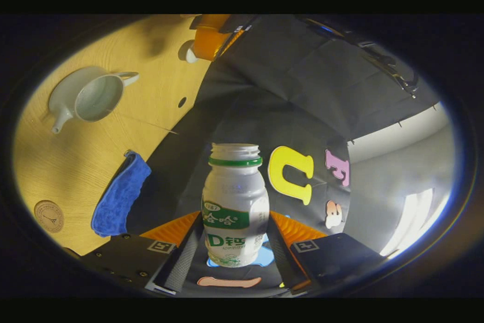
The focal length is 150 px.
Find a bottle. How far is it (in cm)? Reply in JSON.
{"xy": [234, 199], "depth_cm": 10.9}
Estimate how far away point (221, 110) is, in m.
0.61
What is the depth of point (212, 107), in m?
0.60
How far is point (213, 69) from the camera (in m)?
0.54
